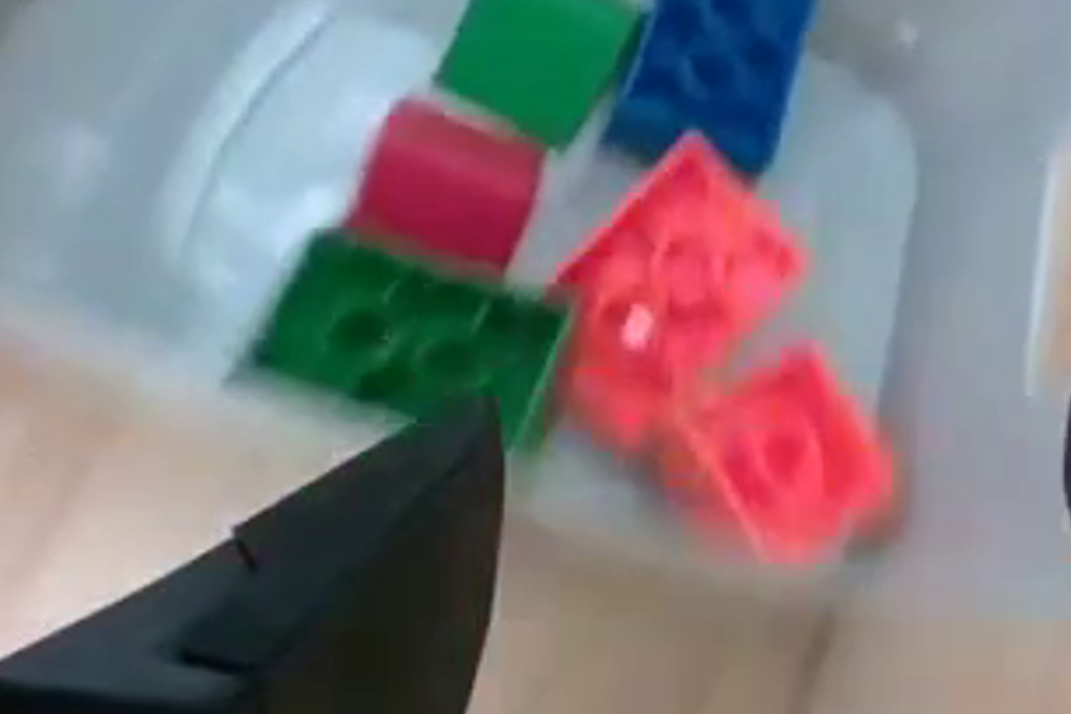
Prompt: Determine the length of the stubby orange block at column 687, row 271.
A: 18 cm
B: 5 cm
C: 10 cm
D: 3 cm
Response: B: 5 cm

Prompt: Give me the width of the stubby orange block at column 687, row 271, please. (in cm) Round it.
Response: 3 cm

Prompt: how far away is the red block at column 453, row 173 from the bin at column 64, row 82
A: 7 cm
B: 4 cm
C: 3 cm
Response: A: 7 cm

